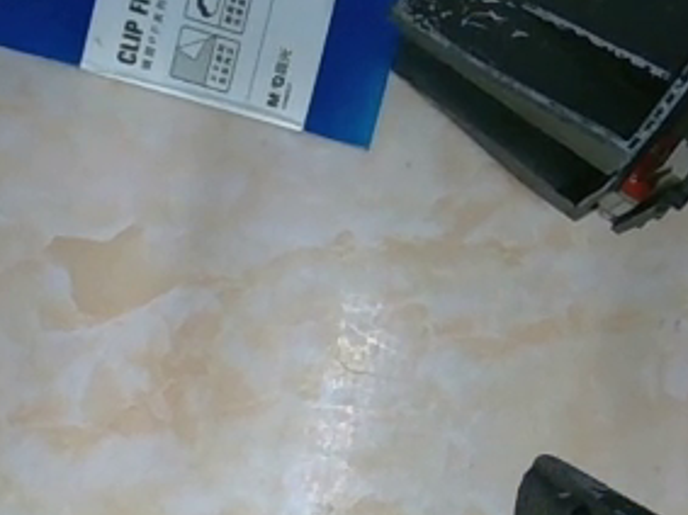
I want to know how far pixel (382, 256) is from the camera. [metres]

0.365 m.

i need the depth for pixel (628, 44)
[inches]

11.9 in.

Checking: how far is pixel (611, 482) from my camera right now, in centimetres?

40.3 cm.

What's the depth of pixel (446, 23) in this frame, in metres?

0.311 m.

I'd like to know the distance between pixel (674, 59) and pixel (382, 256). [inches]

4.4 in.

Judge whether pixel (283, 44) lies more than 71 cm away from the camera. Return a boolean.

False

